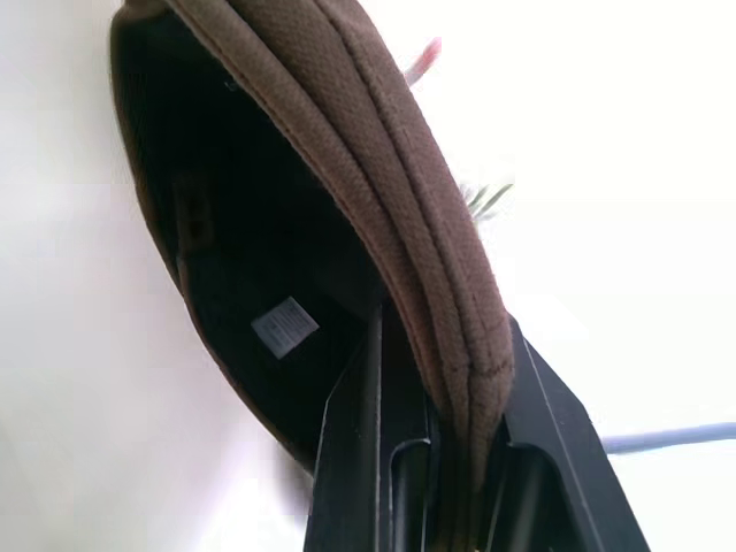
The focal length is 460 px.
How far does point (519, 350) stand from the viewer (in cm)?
6.7

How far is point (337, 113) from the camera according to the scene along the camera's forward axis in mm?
60

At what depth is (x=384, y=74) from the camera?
0.061 meters

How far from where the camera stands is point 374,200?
2.38 inches

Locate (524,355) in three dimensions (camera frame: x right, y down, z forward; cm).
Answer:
(2.4, 1.2, 6.7)

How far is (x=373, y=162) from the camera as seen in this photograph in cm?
6.0

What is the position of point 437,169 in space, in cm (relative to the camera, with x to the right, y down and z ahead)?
(1.0, -1.4, 6.1)

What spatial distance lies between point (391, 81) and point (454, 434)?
49 mm

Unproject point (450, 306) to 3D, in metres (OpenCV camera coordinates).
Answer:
(0.011, 0.004, 0.059)

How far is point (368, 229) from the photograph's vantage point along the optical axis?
6.1 cm

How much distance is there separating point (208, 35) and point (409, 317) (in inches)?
1.84

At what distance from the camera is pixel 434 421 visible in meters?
0.061

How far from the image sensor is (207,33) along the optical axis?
60mm

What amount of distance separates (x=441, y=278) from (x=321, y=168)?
0.021 meters

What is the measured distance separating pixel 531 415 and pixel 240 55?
6.1 centimetres

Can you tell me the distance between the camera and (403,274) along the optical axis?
6.1 cm
